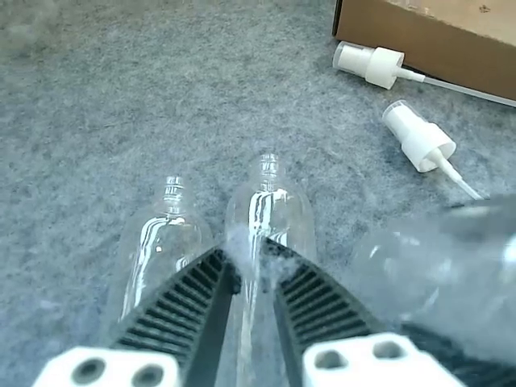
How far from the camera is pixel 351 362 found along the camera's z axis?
0.075 metres

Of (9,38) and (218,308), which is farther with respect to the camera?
(9,38)

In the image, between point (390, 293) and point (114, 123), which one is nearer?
point (390, 293)

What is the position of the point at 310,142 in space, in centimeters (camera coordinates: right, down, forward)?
(3.1, -3.0, 21.4)

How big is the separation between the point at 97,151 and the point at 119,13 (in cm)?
14.2

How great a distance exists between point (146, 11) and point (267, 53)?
0.363ft

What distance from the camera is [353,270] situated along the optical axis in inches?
6.57

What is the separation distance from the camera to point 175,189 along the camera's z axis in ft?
0.655

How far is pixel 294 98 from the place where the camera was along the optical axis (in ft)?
0.768

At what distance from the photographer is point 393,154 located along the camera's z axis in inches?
8.19

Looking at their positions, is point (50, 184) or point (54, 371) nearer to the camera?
point (54, 371)

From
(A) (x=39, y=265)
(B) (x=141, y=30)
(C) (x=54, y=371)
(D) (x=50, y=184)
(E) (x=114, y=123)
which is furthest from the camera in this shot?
(B) (x=141, y=30)

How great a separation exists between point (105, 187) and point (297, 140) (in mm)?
113

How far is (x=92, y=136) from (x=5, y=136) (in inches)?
2.18

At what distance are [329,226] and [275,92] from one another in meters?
0.101

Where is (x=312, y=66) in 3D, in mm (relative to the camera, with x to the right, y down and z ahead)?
(38, -88, 250)

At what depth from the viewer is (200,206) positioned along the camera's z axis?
0.193 meters

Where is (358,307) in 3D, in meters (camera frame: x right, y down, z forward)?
(0.027, 0.030, 0.096)

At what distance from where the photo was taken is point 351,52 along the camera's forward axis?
233mm

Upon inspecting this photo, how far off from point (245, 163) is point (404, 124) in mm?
91

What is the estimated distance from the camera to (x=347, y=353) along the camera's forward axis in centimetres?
7.7

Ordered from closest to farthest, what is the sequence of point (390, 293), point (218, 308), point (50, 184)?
point (218, 308) → point (390, 293) → point (50, 184)

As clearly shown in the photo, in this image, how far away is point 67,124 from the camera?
0.751 ft
